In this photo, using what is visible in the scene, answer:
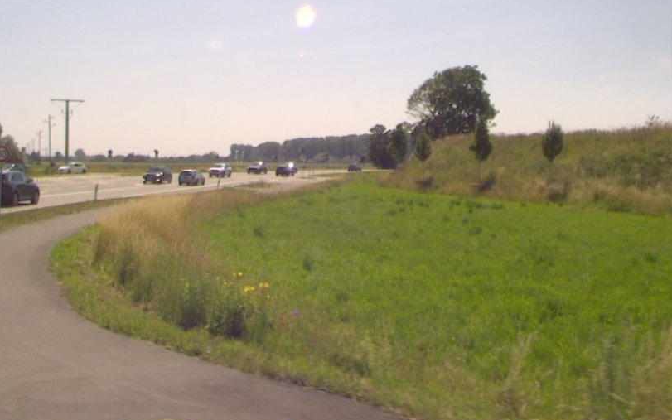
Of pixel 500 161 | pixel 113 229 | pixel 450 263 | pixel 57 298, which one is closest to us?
pixel 57 298

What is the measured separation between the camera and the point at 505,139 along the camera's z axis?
80.1 meters

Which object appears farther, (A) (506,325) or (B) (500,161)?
(B) (500,161)

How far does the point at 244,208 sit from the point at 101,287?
33.8 meters

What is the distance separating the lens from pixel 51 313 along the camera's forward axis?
37.5 feet

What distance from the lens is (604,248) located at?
3079cm

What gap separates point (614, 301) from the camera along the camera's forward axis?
18433 millimetres

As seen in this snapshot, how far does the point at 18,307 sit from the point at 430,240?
21443 millimetres

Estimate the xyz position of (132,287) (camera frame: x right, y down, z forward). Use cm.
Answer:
(-379, 138, 1502)

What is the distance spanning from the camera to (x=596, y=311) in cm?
1684

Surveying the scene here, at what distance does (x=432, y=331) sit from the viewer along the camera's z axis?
14.9 metres

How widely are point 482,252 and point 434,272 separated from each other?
260 inches

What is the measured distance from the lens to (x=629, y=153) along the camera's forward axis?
60.7m

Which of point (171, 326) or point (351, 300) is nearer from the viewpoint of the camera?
point (171, 326)

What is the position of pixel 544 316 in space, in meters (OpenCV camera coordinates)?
(4.11, 2.02, 16.43)

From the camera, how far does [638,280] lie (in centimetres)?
2251

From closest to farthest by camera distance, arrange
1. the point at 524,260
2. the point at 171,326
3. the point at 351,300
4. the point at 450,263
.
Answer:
the point at 171,326, the point at 351,300, the point at 450,263, the point at 524,260

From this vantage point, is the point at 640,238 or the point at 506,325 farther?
the point at 640,238

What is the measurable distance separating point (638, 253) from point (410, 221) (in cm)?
1469

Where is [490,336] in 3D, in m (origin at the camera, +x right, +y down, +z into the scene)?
(2.73, 2.15, 14.73)

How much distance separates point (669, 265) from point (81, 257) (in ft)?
58.3

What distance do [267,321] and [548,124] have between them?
2250 inches

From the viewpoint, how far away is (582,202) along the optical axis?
55687mm
